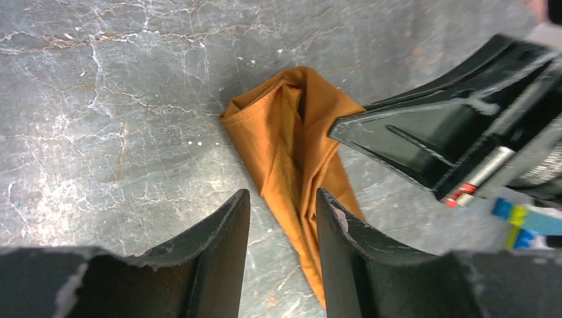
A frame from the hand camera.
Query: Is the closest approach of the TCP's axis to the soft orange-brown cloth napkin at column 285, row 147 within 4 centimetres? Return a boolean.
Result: false
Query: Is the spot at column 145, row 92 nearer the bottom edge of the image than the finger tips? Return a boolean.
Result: false
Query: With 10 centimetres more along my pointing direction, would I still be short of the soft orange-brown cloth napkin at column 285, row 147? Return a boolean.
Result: false
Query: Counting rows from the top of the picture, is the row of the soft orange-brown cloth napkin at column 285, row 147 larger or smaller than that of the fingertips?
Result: smaller
